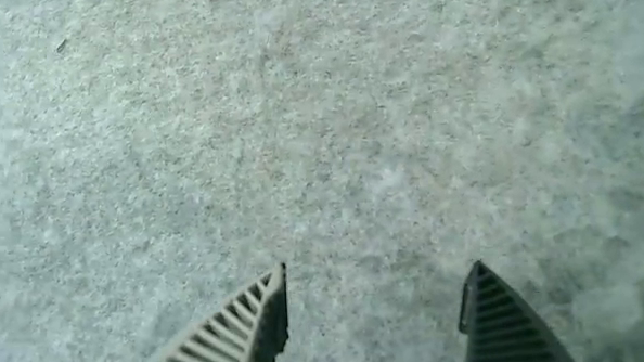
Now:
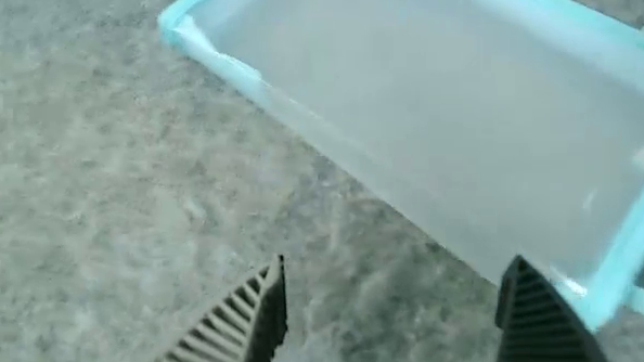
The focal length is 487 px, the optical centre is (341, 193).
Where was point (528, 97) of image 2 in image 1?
out of view
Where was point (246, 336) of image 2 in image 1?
on the gripper
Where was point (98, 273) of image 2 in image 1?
[406, 134]
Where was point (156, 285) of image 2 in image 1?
[466, 156]
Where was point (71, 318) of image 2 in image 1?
[375, 169]
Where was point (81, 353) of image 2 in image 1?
[382, 204]
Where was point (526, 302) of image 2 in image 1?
on the gripper
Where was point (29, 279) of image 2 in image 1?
[340, 127]
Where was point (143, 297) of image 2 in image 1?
[451, 164]
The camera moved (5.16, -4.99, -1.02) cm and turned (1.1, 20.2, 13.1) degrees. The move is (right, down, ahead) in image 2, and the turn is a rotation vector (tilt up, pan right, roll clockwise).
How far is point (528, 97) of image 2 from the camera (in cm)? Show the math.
Same point in image 1: out of view, so can't triangulate
Estimated depth ~ 22.1 cm
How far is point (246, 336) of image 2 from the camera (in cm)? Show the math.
Same point in image 1: it moves with the camera, so can't triangulate
Estimated depth ~ 9.7 cm
